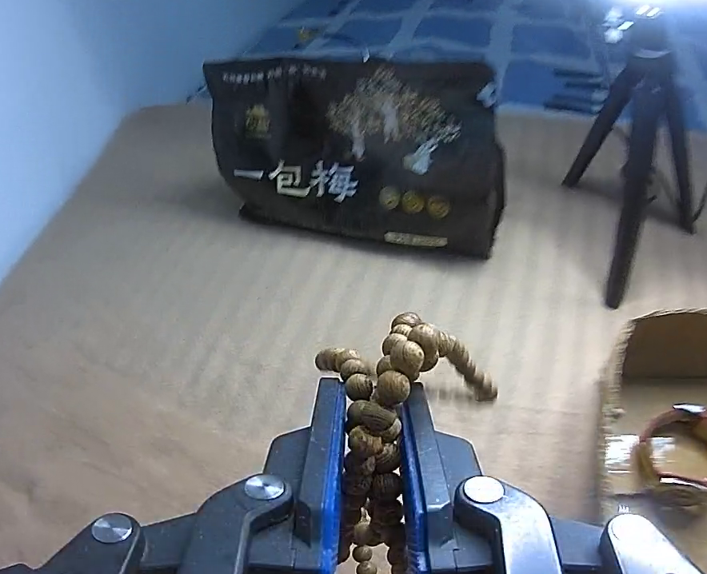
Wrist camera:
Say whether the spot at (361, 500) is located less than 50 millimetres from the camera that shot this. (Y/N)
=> N
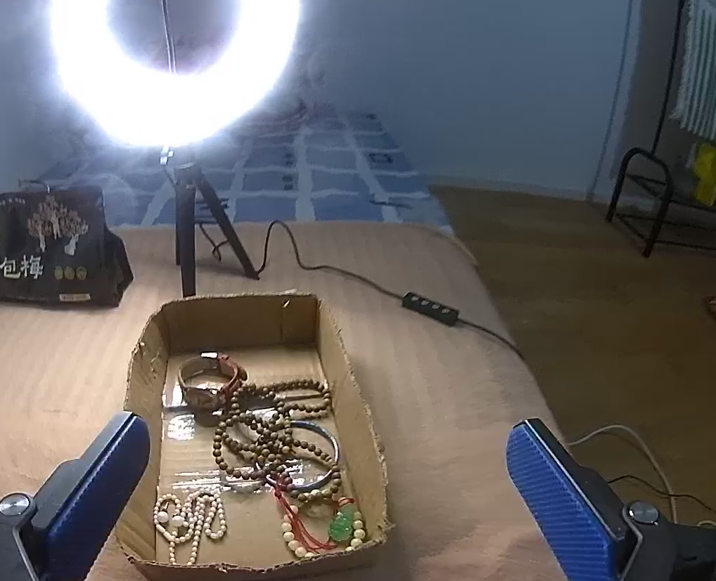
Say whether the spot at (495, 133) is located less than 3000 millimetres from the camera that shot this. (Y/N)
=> Y
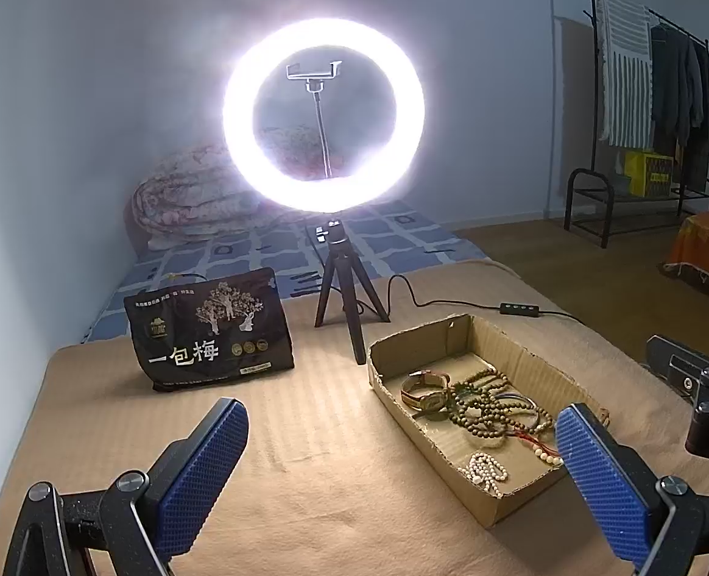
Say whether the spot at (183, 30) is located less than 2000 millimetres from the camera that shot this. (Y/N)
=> Y
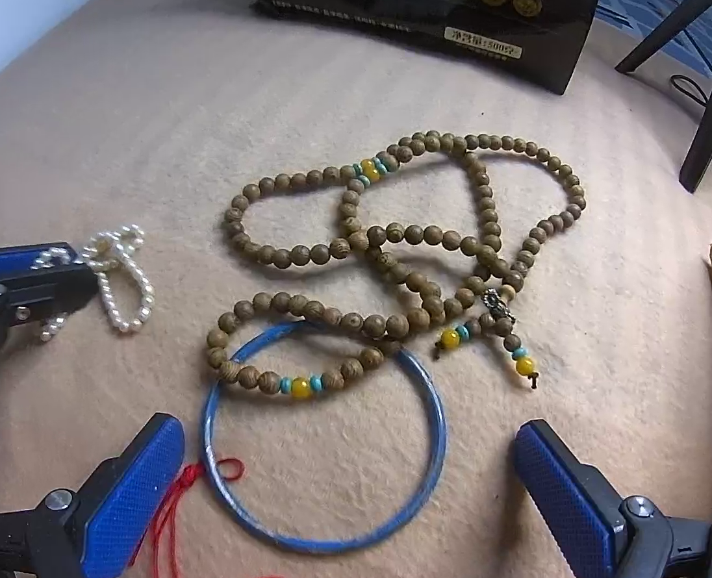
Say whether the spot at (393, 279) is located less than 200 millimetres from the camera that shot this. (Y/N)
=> Y
